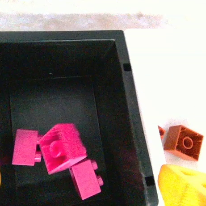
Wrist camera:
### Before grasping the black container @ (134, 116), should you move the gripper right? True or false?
True.

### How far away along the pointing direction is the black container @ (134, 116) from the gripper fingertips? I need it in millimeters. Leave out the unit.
51

